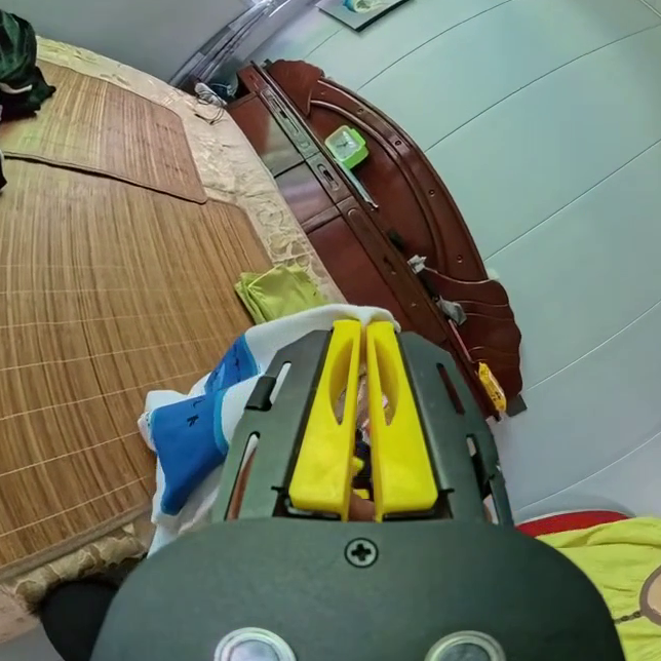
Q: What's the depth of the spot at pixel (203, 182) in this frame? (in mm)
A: Approx. 972mm
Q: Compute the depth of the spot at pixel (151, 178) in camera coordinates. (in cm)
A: Approx. 74.2cm
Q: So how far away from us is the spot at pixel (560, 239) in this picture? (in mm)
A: Approx. 979mm
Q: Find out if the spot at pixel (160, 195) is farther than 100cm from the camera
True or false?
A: False
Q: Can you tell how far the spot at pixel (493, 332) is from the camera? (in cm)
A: Approx. 110.2cm
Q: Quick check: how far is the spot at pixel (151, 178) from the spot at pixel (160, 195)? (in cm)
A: Approx. 8.2cm
